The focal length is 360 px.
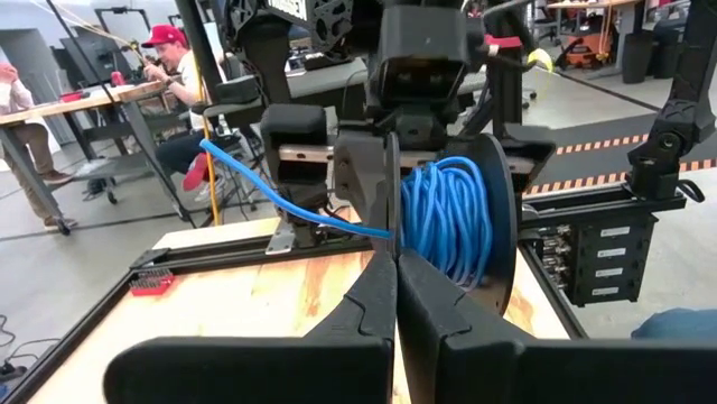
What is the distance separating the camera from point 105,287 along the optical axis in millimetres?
2256

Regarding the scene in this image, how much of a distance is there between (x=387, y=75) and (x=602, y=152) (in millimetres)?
2594

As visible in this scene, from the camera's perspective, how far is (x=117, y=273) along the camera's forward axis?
2.388 m

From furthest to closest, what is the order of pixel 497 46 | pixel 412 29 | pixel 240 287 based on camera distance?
1. pixel 240 287
2. pixel 497 46
3. pixel 412 29

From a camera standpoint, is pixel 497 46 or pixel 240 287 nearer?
pixel 497 46

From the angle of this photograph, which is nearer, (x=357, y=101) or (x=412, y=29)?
(x=412, y=29)

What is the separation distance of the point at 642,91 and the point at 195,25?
12.255ft

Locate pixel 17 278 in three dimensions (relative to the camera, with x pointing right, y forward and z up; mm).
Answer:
(-2439, 2546, -520)

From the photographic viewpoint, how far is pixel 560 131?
270.5cm

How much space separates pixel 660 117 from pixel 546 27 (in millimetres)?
5565

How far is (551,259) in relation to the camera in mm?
655

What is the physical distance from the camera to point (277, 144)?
227mm

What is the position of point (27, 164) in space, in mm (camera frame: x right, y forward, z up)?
(-2618, 2813, 321)

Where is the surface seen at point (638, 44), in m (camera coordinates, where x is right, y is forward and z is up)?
(2.569, 3.332, 1.494)

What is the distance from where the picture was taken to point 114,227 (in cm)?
308.8

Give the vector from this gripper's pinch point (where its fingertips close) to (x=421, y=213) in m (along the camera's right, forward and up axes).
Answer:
(0.011, 0.018, 0.016)

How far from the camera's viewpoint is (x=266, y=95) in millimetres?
544

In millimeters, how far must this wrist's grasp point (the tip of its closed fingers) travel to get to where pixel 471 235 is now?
31

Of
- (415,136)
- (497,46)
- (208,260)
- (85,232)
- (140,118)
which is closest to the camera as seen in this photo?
(415,136)

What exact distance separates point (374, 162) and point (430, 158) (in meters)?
0.037

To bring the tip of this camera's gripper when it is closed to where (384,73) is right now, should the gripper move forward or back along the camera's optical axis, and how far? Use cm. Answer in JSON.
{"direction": "forward", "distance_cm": 8.3}

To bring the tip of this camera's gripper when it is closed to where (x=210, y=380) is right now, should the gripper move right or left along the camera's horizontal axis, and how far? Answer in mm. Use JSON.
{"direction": "left", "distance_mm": 24}

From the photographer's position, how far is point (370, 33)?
283mm

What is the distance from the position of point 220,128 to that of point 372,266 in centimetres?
110.8

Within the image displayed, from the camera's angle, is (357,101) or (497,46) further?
(357,101)

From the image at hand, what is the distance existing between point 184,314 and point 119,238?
2.768 m

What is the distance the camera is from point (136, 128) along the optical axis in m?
2.493
